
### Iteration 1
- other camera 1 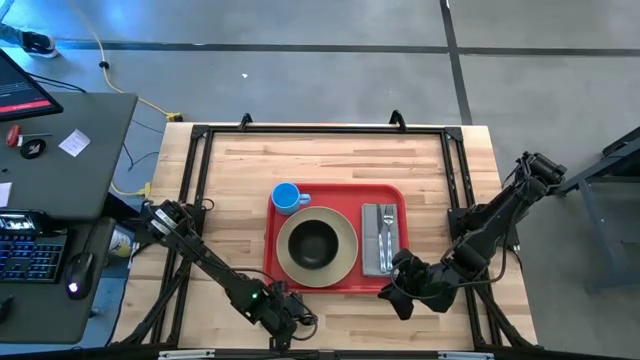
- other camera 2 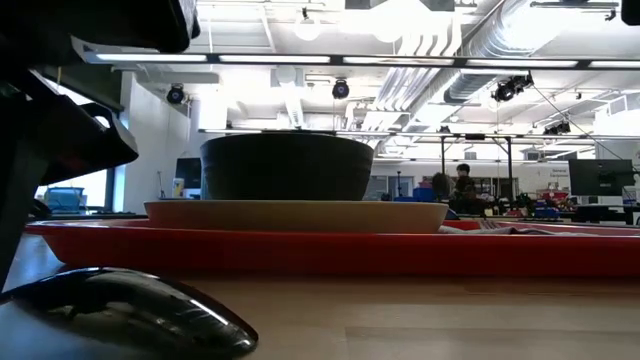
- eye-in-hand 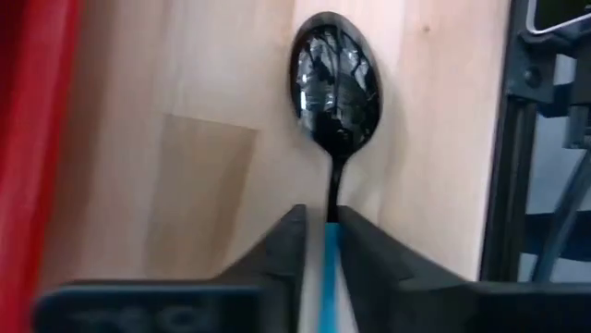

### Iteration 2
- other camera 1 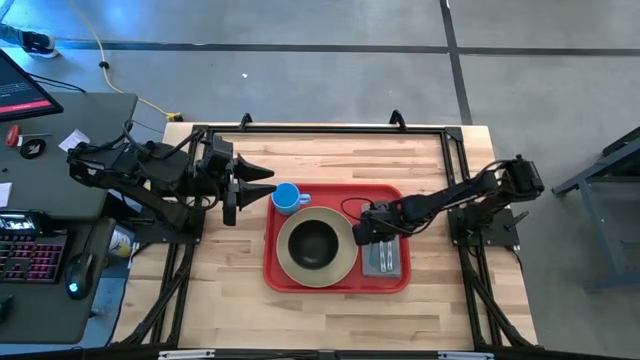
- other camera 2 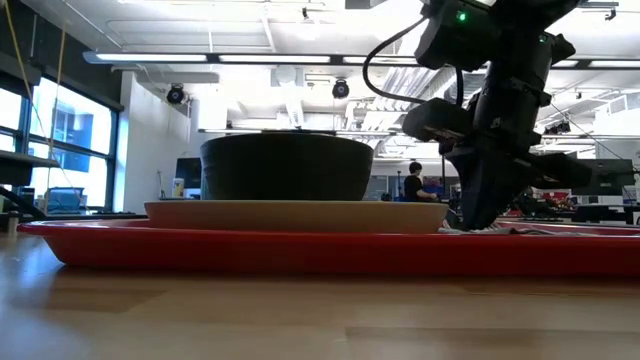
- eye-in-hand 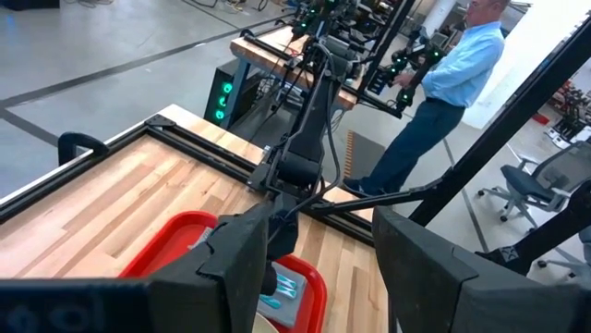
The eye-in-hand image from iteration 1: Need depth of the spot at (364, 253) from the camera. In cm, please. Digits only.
7.3

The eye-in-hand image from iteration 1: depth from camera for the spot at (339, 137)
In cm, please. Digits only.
10.4

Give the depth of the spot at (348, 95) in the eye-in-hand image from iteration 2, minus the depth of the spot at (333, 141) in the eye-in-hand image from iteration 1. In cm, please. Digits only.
171.6

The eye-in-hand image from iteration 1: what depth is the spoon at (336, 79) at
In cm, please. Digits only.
10.4

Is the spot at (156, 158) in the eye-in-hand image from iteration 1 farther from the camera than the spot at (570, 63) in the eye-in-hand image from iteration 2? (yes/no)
No

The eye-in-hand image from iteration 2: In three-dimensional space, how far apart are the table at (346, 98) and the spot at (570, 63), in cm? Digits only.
130.7

